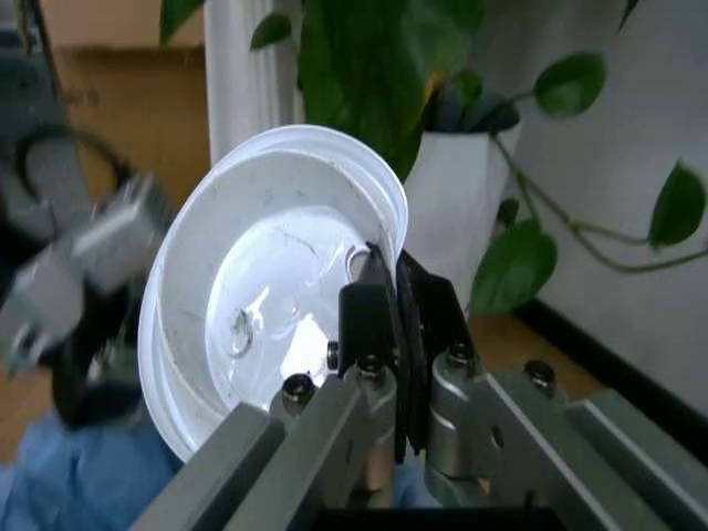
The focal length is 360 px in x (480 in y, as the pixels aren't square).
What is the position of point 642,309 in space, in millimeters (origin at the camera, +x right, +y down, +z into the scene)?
(580, 61, 701)

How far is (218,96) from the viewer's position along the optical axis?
2.566 feet

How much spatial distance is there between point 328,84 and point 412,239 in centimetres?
20.1

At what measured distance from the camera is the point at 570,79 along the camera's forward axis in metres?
0.381

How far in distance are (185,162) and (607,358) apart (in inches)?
42.14

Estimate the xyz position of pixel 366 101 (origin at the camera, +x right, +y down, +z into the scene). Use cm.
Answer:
(1.6, -11.8, 33.8)

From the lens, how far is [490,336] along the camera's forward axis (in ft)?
2.803

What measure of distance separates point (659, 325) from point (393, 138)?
2.264 ft

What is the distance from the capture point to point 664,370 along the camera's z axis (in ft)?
2.259

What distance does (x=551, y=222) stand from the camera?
80.1 centimetres

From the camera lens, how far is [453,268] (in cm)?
55.5

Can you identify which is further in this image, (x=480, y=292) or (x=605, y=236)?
(x=605, y=236)

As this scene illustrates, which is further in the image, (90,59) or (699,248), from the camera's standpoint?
(90,59)

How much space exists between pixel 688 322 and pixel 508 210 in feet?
1.139

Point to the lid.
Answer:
(278, 311)

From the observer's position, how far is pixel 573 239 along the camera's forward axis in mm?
781

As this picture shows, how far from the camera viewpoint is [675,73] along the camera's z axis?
598mm

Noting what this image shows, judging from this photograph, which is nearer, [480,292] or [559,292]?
[480,292]
